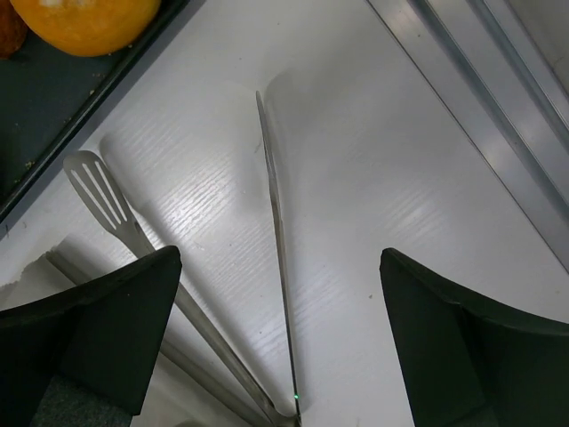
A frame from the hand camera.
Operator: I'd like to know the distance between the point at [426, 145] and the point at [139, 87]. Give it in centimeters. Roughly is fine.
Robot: 20 cm
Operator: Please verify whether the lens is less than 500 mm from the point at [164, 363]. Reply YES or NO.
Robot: YES
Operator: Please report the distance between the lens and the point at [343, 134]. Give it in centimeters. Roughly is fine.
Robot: 24 cm
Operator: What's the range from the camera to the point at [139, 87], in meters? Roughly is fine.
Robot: 0.23 m
